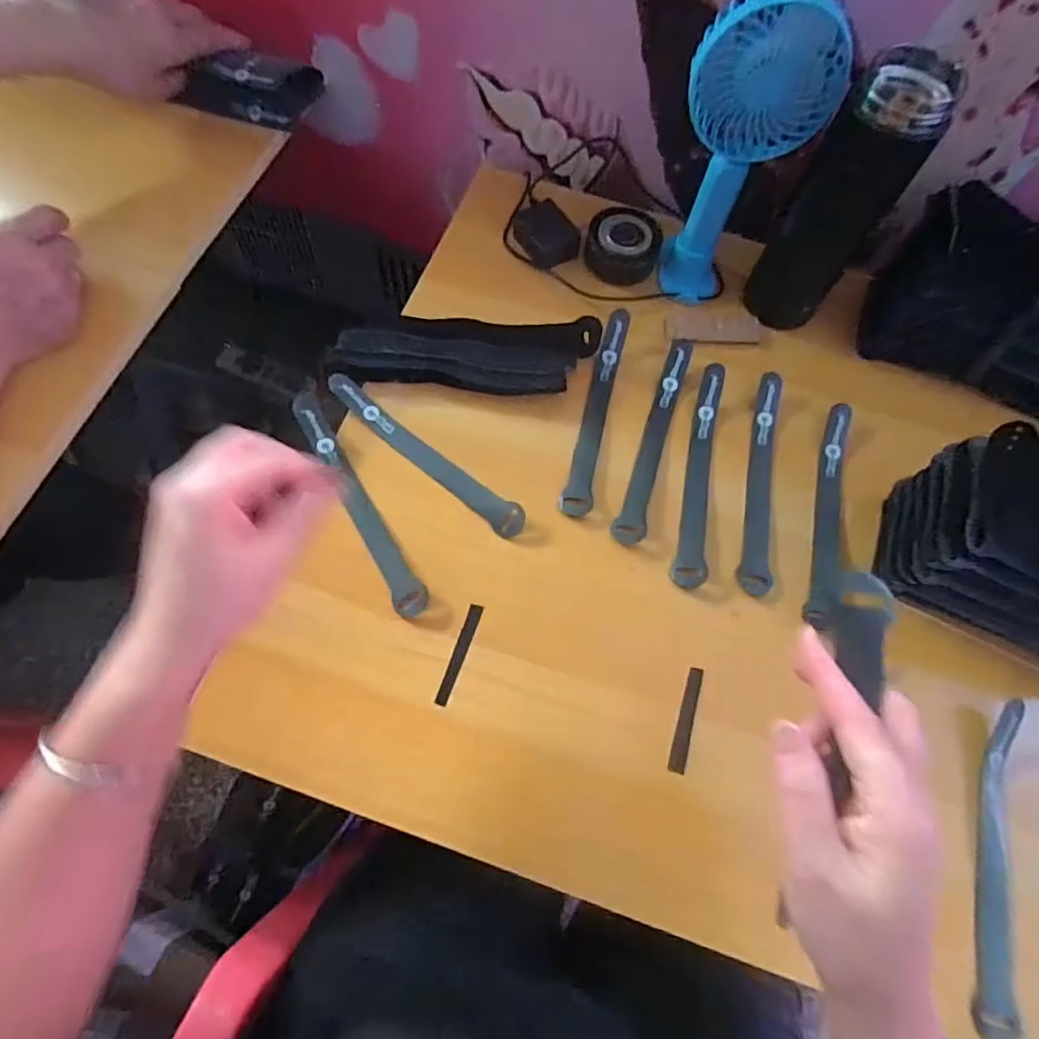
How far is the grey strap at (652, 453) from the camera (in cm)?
47.5
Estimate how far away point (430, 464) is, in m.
0.450
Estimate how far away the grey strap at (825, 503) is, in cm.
44.3
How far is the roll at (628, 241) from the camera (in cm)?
55.3
